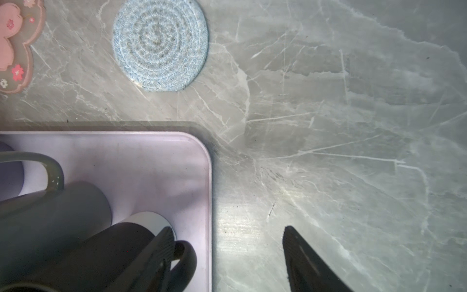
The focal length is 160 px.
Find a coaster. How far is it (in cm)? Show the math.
Location: (161, 38)
Endpoints: (112, 45), (207, 45)
Apparent size = 207 − 112 = 95 px
Actual size ≈ 10.6 cm
Distance from the camera = focal length × actual size ÷ apparent size = 160 × 10.6 ÷ 95 = 17.9 cm
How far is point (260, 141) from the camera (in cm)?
17.2
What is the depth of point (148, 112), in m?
0.18
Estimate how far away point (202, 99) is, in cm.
17.7
